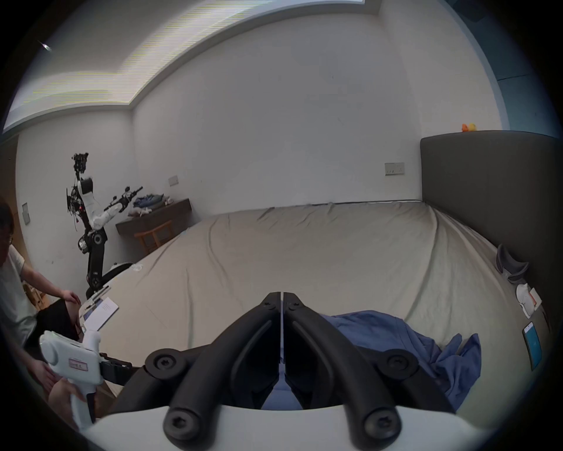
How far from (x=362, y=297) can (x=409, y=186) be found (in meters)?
1.188

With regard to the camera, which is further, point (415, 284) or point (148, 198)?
point (148, 198)

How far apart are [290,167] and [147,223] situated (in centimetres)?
136.9

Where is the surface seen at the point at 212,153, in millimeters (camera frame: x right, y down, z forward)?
(-646, -683, 1397)

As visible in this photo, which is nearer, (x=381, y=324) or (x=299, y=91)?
(x=381, y=324)

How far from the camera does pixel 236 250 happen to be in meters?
0.811

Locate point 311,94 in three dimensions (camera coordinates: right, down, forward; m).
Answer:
(0.235, -1.018, 1.025)

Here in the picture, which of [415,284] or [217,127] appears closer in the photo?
[415,284]

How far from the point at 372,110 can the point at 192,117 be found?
1.640m

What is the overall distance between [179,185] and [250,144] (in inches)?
38.51

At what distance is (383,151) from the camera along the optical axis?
105.2cm

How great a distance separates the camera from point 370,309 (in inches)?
13.86

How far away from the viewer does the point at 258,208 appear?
4.915 feet

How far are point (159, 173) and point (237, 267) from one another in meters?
1.862

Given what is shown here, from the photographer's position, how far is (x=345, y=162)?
1.173 meters

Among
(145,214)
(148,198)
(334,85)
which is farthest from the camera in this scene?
(148,198)

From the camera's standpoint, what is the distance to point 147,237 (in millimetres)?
1404

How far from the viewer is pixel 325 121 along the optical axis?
1.087 meters

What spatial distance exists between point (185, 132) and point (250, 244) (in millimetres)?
1438

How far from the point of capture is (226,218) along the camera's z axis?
1427 millimetres

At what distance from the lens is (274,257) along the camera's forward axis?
27.10 inches

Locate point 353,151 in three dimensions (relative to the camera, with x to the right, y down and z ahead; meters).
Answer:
(0.552, -0.570, 1.122)

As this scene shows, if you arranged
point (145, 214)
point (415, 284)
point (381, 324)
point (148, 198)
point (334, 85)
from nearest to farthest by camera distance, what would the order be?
point (381, 324), point (415, 284), point (334, 85), point (145, 214), point (148, 198)
